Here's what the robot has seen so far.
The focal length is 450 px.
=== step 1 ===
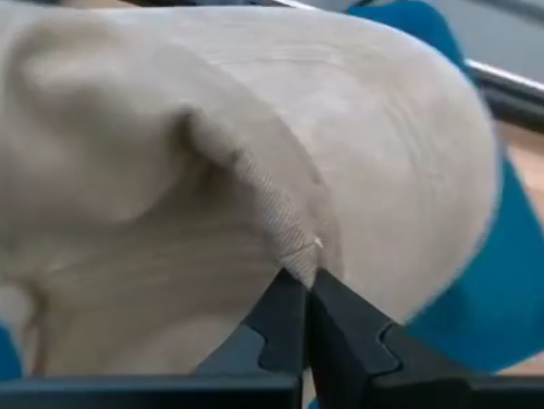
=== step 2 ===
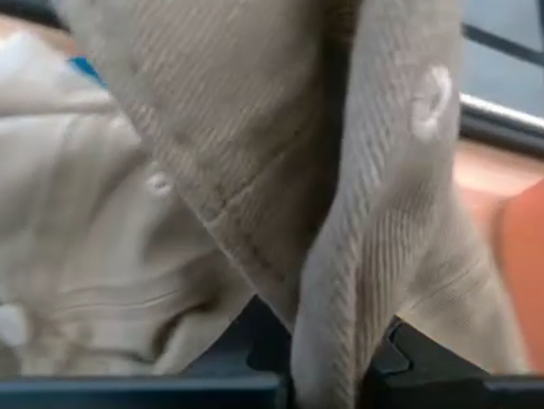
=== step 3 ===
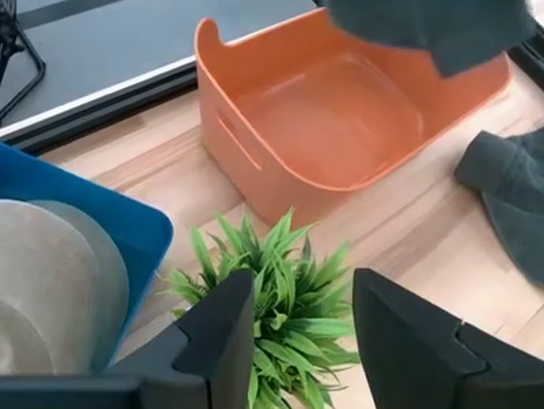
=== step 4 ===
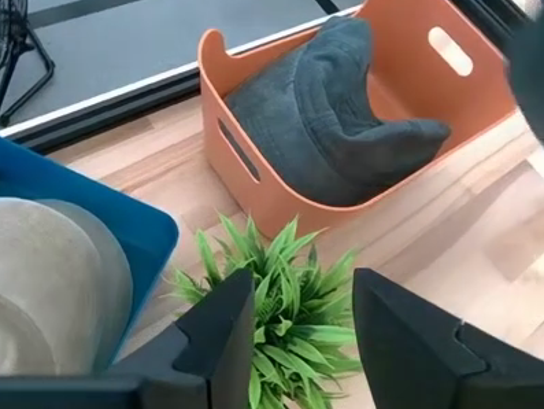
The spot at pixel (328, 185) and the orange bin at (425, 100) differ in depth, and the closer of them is the spot at pixel (328, 185).
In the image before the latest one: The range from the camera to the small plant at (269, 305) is 25.0 cm.
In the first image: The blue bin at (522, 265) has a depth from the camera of 22.6 cm.
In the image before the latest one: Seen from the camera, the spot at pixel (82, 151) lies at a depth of 40.7 cm.
